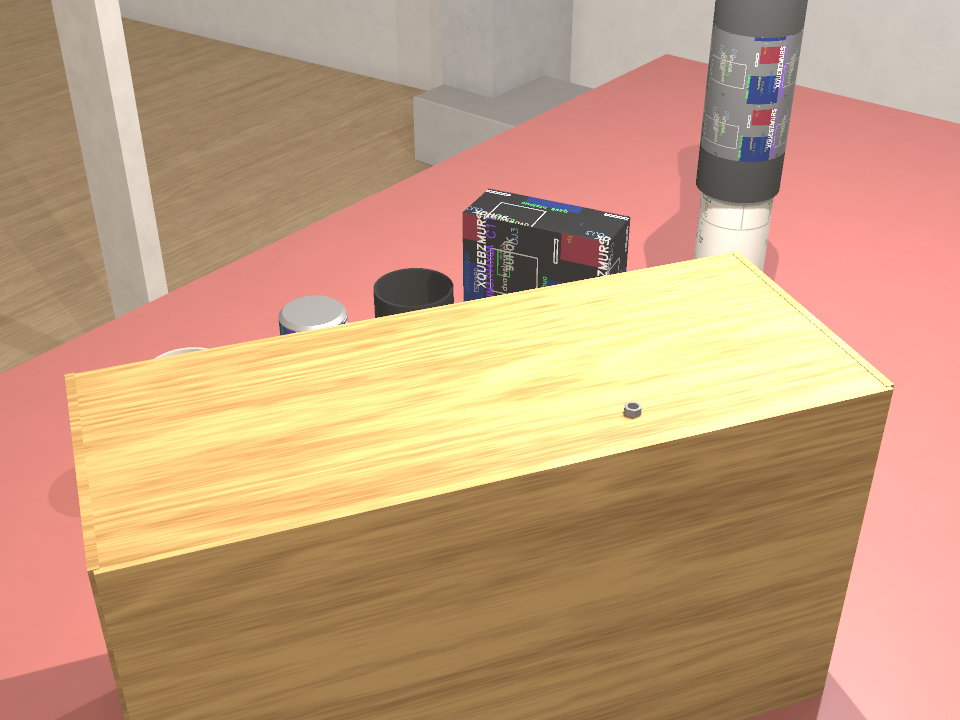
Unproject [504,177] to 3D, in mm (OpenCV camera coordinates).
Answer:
(35, -263, 1681)

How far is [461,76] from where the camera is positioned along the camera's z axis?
3.488 m

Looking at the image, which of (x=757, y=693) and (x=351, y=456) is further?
(x=757, y=693)

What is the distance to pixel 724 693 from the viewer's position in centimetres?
84.1

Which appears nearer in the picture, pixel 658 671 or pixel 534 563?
pixel 534 563

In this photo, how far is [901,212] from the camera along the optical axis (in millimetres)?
1582

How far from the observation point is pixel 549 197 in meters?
1.625

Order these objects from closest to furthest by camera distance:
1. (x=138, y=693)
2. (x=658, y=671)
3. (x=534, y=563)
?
(x=138, y=693) → (x=534, y=563) → (x=658, y=671)

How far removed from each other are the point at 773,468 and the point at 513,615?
7.36 inches

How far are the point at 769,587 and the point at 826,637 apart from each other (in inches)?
3.56

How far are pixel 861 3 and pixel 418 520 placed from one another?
9.420 feet

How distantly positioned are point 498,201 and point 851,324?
46.9 cm

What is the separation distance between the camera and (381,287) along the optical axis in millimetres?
1202

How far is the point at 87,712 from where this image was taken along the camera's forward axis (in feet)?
2.868

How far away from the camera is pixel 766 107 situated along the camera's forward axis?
99.7 centimetres

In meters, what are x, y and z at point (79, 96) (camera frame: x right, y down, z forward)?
(-0.742, -0.488, 2.161)

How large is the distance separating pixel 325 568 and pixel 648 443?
20.0cm

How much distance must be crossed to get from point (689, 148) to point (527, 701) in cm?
117.5

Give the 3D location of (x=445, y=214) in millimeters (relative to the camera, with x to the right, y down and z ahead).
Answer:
(-47, -197, 1580)

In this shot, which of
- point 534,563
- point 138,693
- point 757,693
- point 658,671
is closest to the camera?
point 138,693

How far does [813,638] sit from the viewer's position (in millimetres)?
844

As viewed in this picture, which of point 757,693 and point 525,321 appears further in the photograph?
point 757,693

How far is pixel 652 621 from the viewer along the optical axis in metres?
0.770
